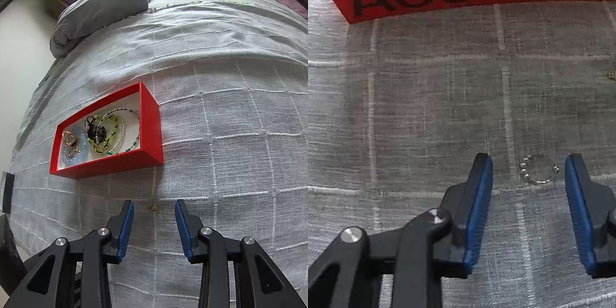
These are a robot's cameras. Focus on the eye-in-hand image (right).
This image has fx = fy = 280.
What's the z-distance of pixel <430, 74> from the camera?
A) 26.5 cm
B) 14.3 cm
B
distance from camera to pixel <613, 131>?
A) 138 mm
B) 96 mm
A
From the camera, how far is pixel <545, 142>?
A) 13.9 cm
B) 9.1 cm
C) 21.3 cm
A
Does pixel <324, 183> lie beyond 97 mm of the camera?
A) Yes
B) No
A
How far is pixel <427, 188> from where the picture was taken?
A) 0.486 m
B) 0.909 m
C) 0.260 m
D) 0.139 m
D
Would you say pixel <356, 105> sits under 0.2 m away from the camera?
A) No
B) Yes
B
